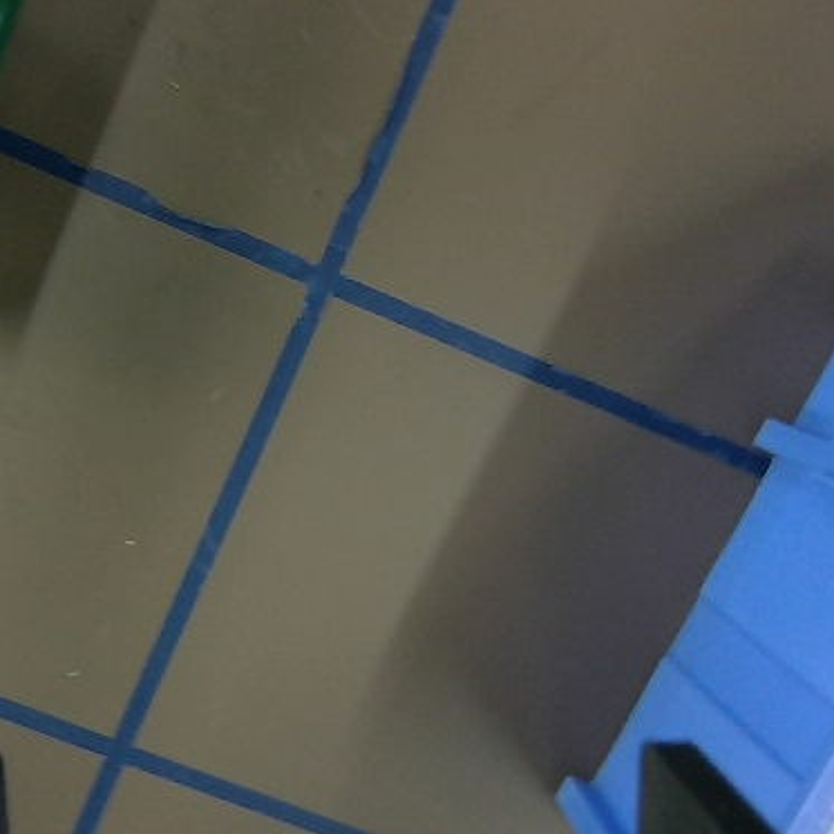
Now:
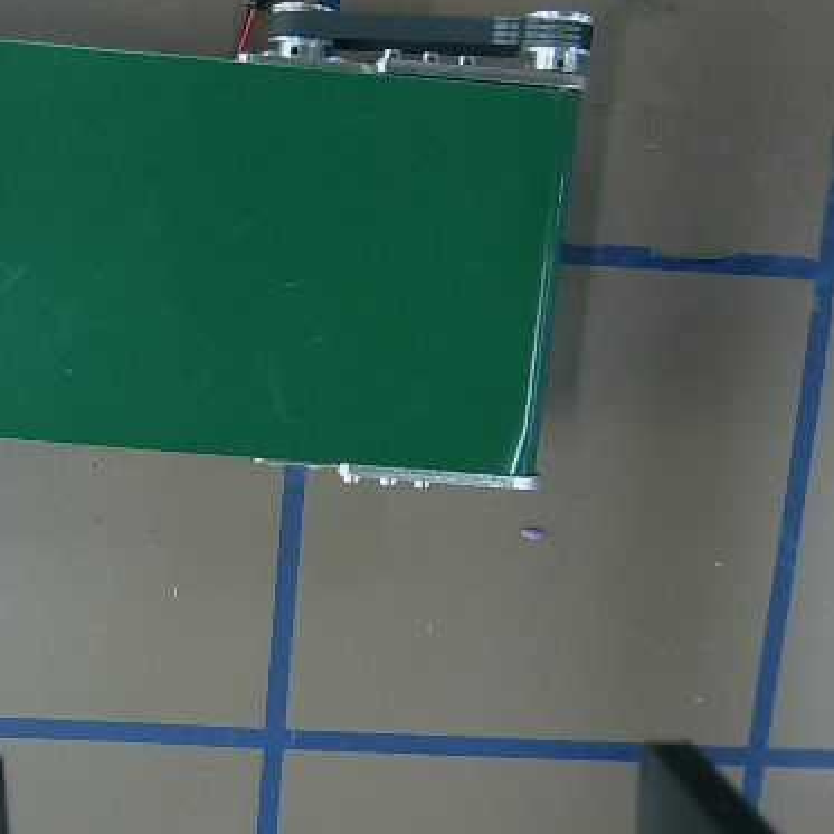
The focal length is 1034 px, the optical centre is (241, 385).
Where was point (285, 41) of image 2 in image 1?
out of view
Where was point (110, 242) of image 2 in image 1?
out of view
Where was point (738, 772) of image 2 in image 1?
[96, 762]
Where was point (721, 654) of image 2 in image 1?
[108, 634]
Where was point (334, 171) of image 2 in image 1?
out of view
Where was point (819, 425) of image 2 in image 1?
[271, 436]
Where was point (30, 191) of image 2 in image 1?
out of view
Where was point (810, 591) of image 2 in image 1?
[216, 601]
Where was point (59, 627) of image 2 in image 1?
out of view
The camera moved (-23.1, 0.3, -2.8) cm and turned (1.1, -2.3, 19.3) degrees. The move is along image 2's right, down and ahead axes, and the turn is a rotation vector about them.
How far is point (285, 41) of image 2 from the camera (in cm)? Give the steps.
Match in image 1: out of view, so can't triangulate
Depth by eye: about 40.6 cm
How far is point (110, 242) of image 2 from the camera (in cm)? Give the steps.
Match in image 1: out of view, so can't triangulate
Depth by eye: about 39.0 cm
